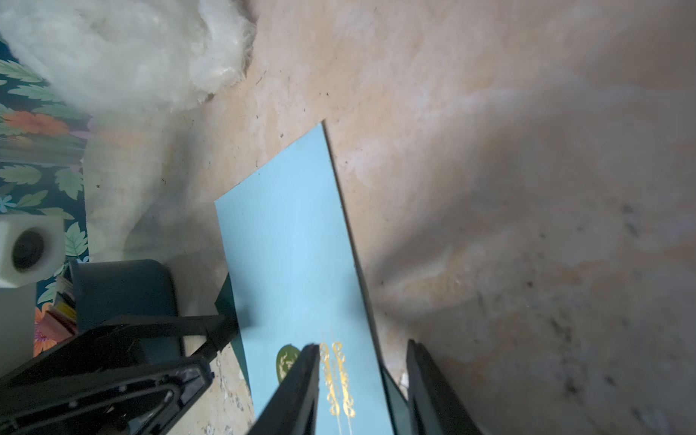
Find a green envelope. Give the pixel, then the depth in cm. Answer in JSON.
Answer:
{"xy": [394, 389], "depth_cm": 10.4}

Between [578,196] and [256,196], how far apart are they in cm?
15.4

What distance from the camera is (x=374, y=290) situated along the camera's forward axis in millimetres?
109

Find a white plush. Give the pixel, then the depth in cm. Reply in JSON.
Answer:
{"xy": [120, 44], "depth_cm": 13.7}

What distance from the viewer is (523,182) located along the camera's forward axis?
0.075m

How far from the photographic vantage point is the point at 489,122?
0.264 ft

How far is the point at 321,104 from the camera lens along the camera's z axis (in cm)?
12.7

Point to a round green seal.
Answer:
[288, 360]

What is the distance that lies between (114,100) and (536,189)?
0.731 feet

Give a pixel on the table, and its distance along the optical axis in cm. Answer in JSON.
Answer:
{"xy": [531, 150], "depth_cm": 7.4}

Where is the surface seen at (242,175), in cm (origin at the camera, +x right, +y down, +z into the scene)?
(-7.1, -2.6, 17.4)

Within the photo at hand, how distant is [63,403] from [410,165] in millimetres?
169

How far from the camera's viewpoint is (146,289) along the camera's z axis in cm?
23.3

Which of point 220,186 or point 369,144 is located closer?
point 369,144

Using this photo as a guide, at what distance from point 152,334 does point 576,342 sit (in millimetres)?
204

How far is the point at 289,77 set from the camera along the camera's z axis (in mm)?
142

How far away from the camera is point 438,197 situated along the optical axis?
9.1 cm

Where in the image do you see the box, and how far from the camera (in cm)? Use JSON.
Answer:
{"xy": [128, 288], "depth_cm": 22.3}

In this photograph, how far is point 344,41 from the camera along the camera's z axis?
11.7cm

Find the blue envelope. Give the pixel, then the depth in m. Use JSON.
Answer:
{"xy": [296, 249], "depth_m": 0.140}

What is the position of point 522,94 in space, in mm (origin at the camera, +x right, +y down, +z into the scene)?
(53, -35, 75)

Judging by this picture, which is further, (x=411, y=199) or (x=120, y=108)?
(x=120, y=108)

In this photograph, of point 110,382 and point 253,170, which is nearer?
point 110,382
